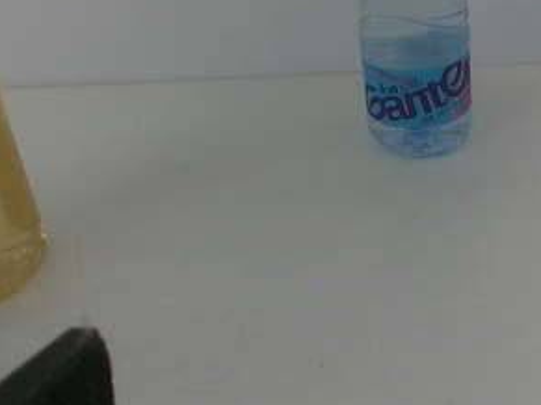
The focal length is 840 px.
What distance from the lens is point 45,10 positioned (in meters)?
0.66

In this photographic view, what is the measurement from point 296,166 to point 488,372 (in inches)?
8.06

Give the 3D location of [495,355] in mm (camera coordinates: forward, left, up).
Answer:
(357, -96, -65)

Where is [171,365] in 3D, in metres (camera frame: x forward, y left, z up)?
(0.380, 0.043, -0.072)

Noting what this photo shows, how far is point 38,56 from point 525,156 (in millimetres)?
396

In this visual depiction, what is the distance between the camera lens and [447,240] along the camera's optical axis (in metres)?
0.43

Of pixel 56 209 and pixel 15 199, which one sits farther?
pixel 56 209

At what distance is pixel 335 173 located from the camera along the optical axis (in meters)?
0.50

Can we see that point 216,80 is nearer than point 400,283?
No

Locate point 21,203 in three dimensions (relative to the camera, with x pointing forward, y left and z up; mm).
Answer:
(433, 125, 0)

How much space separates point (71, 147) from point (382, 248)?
9.53 inches

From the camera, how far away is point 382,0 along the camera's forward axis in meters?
0.47

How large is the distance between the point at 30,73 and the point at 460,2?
374mm

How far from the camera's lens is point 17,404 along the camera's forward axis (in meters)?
0.09

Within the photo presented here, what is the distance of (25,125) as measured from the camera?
0.61 m

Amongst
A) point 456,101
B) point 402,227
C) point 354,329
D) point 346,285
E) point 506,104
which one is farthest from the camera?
point 506,104

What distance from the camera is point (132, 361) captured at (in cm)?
38.5

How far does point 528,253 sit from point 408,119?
0.380 feet

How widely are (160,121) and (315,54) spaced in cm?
13.4

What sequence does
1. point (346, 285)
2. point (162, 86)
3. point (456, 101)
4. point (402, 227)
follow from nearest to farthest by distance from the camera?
point (346, 285)
point (402, 227)
point (456, 101)
point (162, 86)

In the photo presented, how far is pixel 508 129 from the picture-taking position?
52.6 cm

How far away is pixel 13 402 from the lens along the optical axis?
0.10 metres
